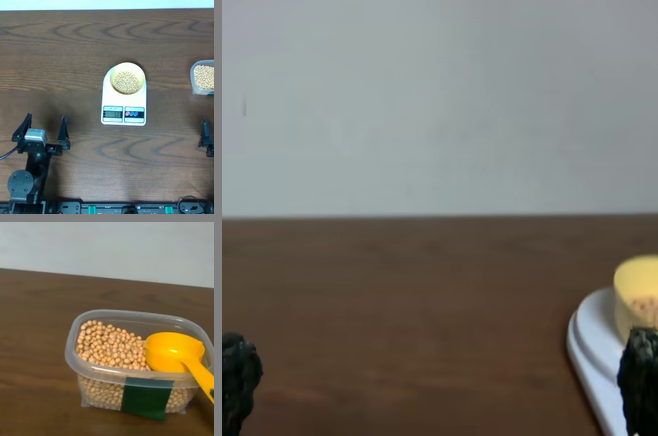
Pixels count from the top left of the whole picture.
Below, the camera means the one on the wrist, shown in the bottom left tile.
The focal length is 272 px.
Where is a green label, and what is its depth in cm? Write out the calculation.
Location: (148, 398)
Edge pixels: (123, 392), (167, 401)
Apparent size = sqrt((167 - 123)^2 + (401 - 392)^2) = 45 px
Real size: about 4.6 cm
Distance = focal length * real size / apparent size = 272 * 4.6 / 45 = 27.8 cm
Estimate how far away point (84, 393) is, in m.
0.29
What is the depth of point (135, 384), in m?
0.26
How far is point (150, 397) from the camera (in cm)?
27.4
